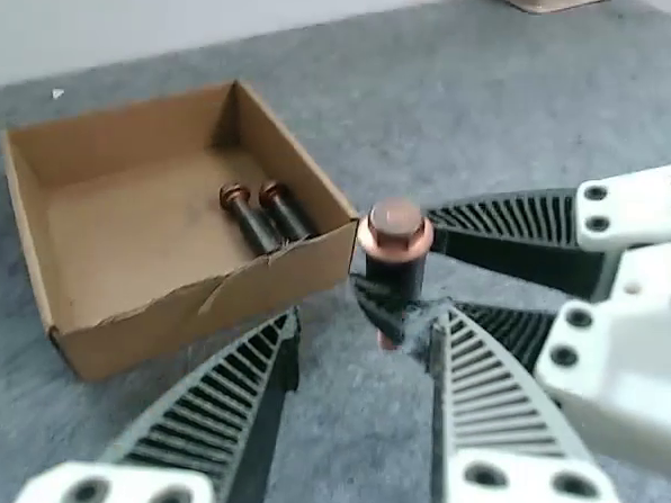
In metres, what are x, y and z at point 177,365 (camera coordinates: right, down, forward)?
(-0.079, 0.057, 0.255)

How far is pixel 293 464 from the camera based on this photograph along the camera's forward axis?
0.746 ft

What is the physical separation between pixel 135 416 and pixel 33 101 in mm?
296

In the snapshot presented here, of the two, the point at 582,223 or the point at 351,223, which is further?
the point at 351,223

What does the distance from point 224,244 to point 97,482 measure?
0.786 feet

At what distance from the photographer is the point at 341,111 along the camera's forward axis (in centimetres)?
41.8

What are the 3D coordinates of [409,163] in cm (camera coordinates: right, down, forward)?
(5.5, -6.5, 37.7)

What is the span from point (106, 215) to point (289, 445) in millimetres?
186

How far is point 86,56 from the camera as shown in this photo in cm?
43.3

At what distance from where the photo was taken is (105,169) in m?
0.338

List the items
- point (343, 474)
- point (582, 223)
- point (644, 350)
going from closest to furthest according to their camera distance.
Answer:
point (644, 350) → point (582, 223) → point (343, 474)

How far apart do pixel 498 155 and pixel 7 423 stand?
35.2cm

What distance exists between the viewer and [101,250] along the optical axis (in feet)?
0.979

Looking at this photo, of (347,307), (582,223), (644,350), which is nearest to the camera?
(644,350)

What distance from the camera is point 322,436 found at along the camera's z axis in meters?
0.237

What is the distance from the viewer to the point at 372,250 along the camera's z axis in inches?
5.45

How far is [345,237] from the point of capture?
0.875 ft

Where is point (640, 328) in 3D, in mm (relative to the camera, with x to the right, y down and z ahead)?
(62, 15, 104)

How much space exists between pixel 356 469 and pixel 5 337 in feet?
0.620

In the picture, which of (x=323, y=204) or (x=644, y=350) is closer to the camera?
(x=644, y=350)

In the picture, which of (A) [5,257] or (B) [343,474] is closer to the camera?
(B) [343,474]

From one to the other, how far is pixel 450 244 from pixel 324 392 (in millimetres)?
125

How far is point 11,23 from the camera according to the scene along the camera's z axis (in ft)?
1.272
